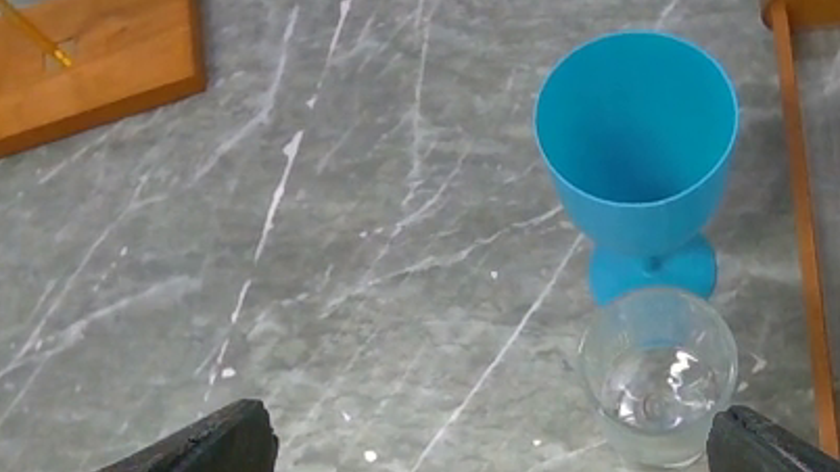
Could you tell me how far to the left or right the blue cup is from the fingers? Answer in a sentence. It's 57 millimeters right.
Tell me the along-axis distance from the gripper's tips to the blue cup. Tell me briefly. 238 millimeters from the fingertips.
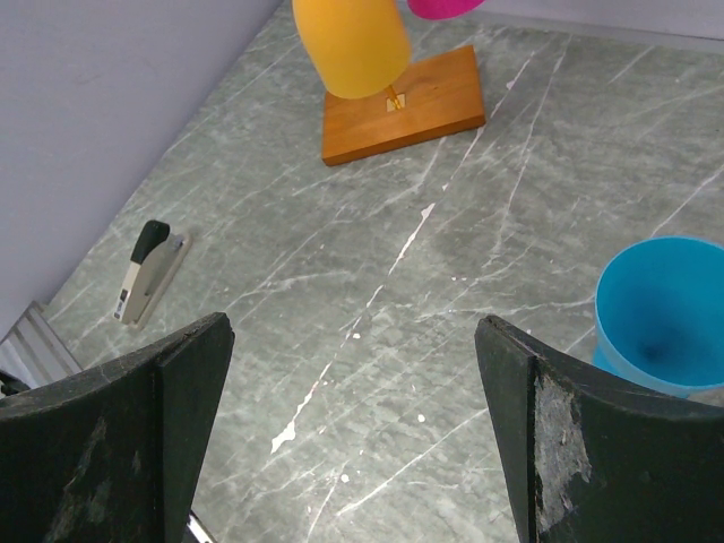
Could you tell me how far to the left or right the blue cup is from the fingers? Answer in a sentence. It's 196 millimeters right.
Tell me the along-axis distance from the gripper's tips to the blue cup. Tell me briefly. 93 millimeters from the fingertips.
